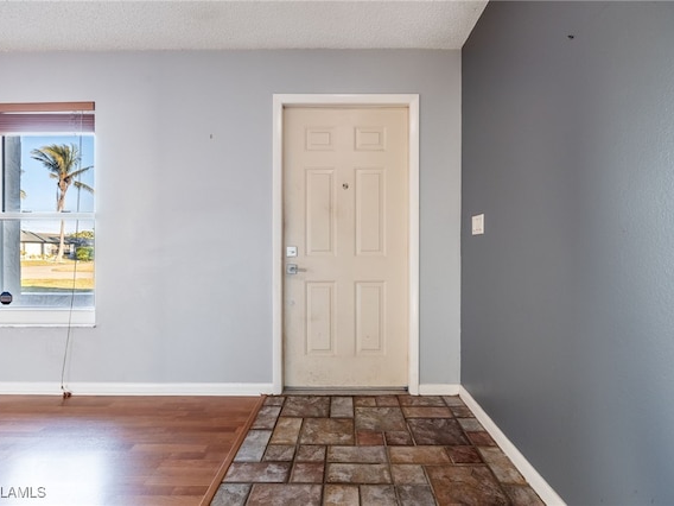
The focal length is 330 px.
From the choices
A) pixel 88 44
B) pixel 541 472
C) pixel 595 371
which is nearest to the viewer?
pixel 595 371

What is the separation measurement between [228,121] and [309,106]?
57 centimetres

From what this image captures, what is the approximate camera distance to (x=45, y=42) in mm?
2204

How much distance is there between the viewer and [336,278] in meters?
2.33

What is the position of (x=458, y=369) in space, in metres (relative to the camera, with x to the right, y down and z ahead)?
(0.85, 0.81, 2.25)

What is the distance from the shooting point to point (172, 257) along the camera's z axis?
90.2 inches

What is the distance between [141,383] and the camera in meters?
2.29

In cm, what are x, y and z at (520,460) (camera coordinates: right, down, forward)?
(83, 94, 146)

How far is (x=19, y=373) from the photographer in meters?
2.32

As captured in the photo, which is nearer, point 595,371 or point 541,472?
point 595,371

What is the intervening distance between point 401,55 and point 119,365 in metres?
2.90

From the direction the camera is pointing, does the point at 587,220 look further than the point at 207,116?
No

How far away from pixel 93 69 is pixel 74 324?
179 centimetres

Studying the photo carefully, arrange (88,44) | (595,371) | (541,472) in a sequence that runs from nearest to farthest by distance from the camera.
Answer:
1. (595,371)
2. (541,472)
3. (88,44)

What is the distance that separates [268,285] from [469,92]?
6.04ft

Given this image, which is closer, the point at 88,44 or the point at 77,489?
the point at 77,489

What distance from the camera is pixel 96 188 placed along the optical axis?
2285mm

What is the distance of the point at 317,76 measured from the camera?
7.36ft

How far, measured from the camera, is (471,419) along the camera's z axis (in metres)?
1.91

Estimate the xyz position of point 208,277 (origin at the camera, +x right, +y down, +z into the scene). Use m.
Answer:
(-0.89, 0.17, 2.29)

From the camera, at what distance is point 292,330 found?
2340mm

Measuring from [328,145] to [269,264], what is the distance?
0.93 m

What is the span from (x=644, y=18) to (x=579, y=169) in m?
0.42
